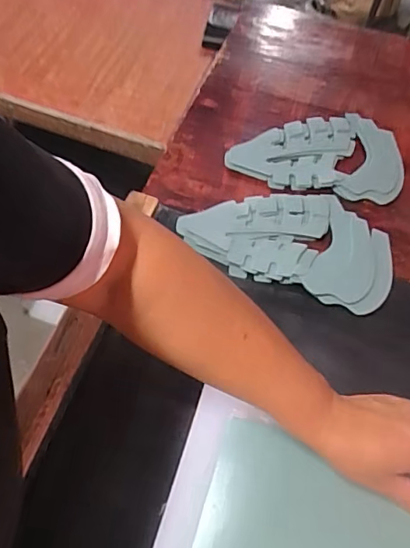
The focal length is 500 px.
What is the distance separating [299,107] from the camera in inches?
25.83

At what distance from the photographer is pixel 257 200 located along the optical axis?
57.4 cm

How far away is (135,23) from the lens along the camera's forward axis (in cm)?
106.0

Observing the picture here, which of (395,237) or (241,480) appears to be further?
(395,237)

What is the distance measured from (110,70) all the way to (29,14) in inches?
8.19

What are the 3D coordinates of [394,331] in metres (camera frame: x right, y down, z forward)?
(0.183, 0.056, 0.487)

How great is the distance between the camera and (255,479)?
378mm

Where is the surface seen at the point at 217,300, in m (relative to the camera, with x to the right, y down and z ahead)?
(0.009, 0.019, 0.352)

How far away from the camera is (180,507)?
371 millimetres

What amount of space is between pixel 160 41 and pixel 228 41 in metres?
0.344

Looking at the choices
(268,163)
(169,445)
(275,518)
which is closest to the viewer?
(275,518)

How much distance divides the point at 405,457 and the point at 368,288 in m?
0.186

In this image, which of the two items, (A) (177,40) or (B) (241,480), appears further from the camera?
(A) (177,40)

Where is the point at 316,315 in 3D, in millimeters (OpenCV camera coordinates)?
(109, 41, 491)

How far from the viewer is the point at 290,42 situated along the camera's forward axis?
0.746 meters

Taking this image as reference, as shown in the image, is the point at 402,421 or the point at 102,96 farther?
the point at 102,96

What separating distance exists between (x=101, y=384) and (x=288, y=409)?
6.92 inches

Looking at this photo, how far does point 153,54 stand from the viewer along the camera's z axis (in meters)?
1.019

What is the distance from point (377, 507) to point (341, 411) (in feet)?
0.256

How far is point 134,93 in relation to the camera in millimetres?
989

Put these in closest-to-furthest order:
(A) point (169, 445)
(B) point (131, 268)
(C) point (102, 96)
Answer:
(B) point (131, 268), (A) point (169, 445), (C) point (102, 96)

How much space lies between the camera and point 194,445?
0.383 m

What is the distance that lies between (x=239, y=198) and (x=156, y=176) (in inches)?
3.94
